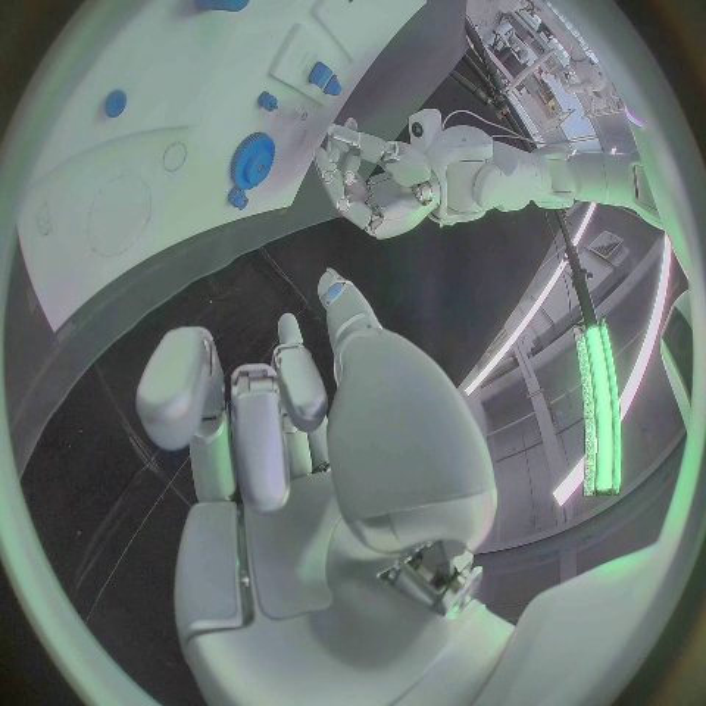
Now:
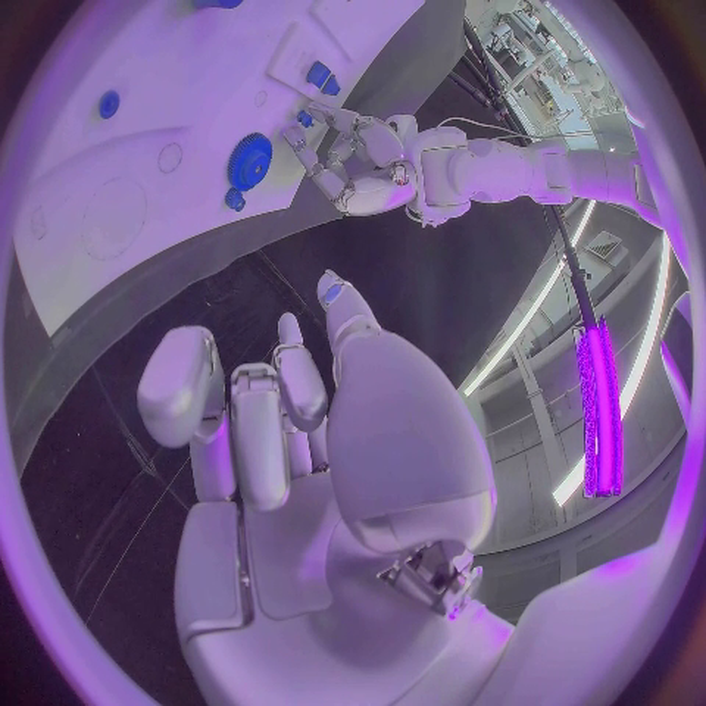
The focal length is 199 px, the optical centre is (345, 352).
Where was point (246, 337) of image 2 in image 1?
[247, 335]
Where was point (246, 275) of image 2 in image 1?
[248, 273]
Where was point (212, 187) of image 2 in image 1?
[215, 186]
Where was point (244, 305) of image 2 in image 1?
[246, 303]
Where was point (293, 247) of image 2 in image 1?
[294, 246]
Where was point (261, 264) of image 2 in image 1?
[262, 261]
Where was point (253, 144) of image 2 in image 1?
[256, 144]
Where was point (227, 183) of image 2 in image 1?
[230, 181]
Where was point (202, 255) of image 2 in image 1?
[205, 252]
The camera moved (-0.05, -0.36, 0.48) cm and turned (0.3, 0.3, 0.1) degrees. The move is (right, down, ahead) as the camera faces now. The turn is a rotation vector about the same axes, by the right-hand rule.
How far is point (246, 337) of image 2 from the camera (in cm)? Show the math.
Match in image 1: (247, 335)
Lens distortion: too large to triangulate
Estimated depth ~ 72.5 cm
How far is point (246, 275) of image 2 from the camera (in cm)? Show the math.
Match in image 1: (248, 273)
Lens distortion: too large to triangulate
Estimated depth ~ 71.6 cm
